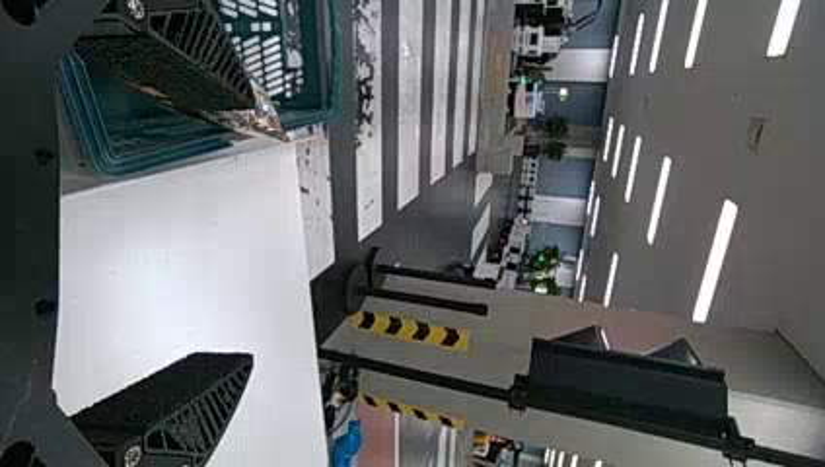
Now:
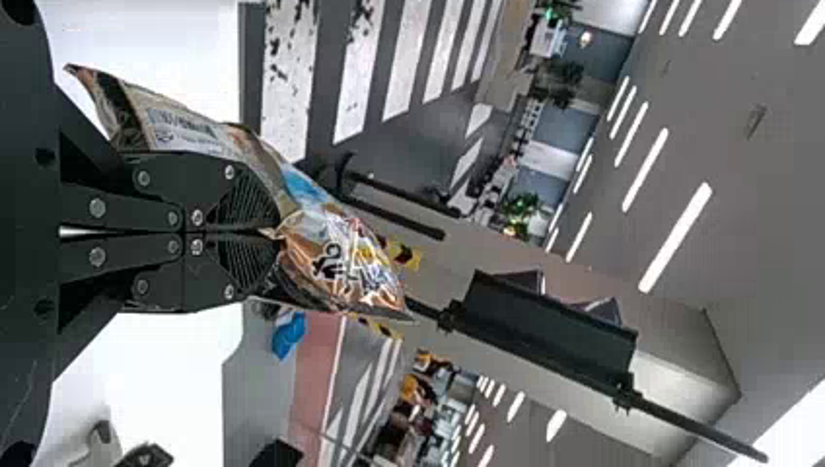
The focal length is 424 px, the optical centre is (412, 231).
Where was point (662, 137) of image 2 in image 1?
[666, 165]
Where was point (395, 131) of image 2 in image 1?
[412, 216]
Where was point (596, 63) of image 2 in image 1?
[577, 112]
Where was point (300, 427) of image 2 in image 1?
out of view
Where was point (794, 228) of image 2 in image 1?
out of view
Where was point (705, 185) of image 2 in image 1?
[728, 202]
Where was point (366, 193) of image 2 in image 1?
[398, 283]
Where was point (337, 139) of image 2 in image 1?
[361, 236]
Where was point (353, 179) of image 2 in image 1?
[382, 272]
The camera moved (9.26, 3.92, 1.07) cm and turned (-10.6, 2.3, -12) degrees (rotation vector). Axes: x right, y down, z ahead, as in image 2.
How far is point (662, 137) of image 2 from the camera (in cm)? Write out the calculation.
Same point in image 1: (666, 165)
Lens distortion: small
With the camera's turn undone = (666, 165) rotated by (10.6, -2.3, 12) degrees = (668, 139)
Disparity in x = 668 − 662 = 6 px, too small to triangulate
Estimated depth ≈ 572.0 cm
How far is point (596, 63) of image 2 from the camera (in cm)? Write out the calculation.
Same point in image 1: (577, 112)
Lens distortion: small
With the camera's turn undone = (577, 112) rotated by (10.6, -2.3, 12) degrees = (598, 63)
Disparity in x = 598 − 596 = 2 px, too small to triangulate
Estimated depth ≈ 1313.0 cm
